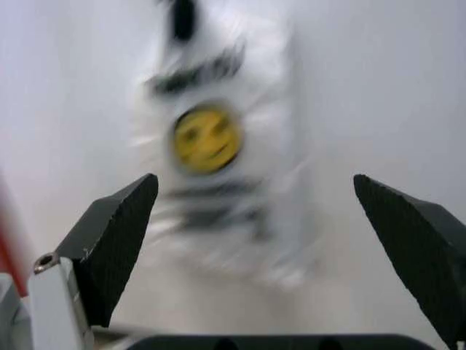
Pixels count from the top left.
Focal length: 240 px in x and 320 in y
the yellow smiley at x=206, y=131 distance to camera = 38.5 centimeters
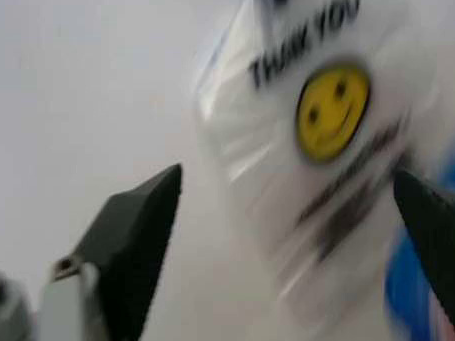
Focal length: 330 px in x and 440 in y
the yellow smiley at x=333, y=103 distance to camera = 40.5 centimeters
